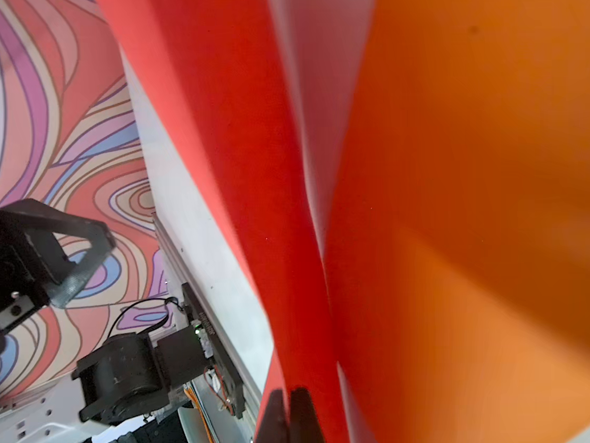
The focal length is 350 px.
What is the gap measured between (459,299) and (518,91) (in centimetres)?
6.2

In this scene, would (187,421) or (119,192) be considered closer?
(119,192)

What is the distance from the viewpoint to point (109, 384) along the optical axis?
0.415 metres

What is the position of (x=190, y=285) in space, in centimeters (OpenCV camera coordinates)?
(-15.8, 8.9, 54.5)

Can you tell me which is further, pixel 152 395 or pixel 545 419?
pixel 152 395

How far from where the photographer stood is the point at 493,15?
7.9 centimetres

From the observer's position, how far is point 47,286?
232 millimetres

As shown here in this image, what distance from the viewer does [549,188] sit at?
0.267 ft

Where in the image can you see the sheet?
[204,110]

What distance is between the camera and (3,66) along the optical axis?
1.683ft

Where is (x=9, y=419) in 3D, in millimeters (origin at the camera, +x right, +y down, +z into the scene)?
(-313, 202, 400)

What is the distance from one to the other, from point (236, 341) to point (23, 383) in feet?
1.936

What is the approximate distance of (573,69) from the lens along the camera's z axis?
0.226ft

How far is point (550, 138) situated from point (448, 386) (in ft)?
0.292

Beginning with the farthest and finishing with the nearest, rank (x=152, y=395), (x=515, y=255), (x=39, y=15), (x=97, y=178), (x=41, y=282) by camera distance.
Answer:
(x=97, y=178) > (x=39, y=15) > (x=152, y=395) > (x=41, y=282) > (x=515, y=255)

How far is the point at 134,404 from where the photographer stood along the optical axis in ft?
1.368

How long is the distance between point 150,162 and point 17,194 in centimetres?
23.9

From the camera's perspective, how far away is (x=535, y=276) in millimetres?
91
